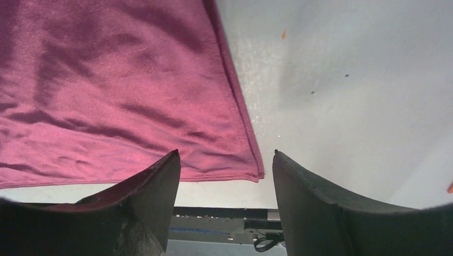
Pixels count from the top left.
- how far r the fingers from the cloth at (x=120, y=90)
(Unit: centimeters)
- About 8.6 centimeters.
